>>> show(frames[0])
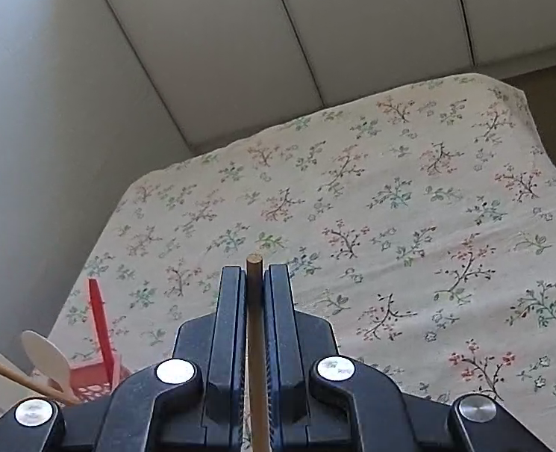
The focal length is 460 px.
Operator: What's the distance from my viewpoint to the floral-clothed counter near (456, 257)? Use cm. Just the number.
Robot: 42
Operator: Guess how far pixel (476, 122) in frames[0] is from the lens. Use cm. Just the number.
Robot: 53
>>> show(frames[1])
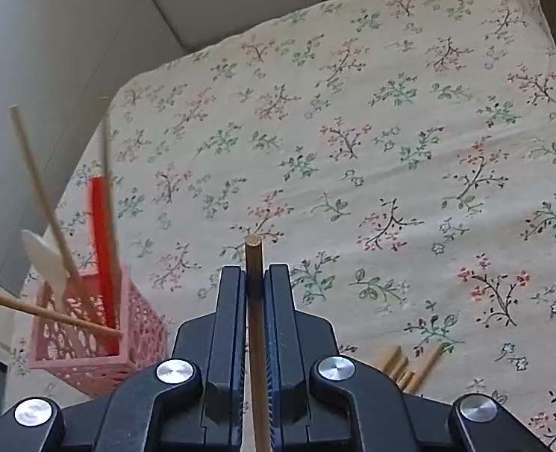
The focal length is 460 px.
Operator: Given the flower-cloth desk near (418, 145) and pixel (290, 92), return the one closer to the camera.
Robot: flower-cloth desk near (418, 145)
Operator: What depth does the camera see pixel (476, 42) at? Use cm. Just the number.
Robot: 44
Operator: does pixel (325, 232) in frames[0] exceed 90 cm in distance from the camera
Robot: no
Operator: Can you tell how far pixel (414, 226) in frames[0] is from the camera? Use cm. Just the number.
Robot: 47
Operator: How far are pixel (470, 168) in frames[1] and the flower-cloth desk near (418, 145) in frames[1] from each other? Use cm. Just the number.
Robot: 6
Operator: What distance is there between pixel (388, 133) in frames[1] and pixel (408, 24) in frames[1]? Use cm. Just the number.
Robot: 17
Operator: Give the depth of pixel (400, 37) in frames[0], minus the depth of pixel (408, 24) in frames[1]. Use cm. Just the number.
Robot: 49
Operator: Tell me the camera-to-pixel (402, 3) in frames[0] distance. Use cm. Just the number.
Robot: 93
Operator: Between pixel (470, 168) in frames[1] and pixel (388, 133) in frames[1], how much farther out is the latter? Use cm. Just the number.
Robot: 6
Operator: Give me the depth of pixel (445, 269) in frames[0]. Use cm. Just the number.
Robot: 42
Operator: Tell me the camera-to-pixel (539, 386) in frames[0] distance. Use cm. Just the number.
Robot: 30
